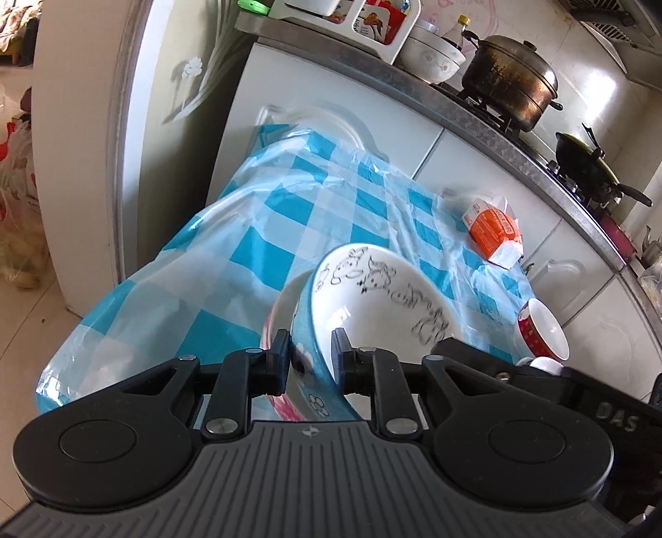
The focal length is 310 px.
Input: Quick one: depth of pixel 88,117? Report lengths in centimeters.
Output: 30.1 cm.
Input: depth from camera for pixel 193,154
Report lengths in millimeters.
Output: 647 mm.
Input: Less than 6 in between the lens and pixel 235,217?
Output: No.
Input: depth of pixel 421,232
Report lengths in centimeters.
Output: 45.6 cm.
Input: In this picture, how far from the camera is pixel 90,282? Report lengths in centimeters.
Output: 52.9 cm.
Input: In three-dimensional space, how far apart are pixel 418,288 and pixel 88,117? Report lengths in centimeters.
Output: 44.8 cm.
